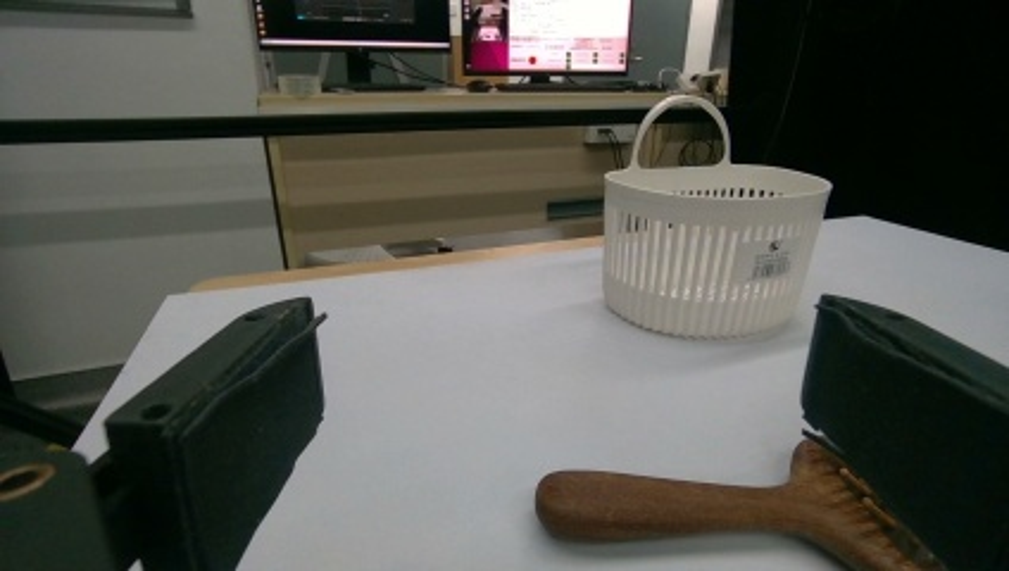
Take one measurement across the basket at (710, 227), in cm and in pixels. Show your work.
Actual span: about 14.2 cm
Opposite edges: (605, 194), (809, 252)
Span in pixels = sqrt((809 - 605)^2 + (252 - 194)^2) = 212 px
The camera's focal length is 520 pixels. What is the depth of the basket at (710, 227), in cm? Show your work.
Distance from the camera = focal length * actual span / span in pixels = 520 * 14.2 / 212 = 34.8 cm
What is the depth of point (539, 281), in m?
0.46
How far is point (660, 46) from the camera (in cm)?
293.7
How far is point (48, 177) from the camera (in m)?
1.15
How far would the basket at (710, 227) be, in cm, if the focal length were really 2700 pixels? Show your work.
Distance from the camera = focal length * actual span / span in pixels = 2700 * 14.2 / 212 = 180.8 cm
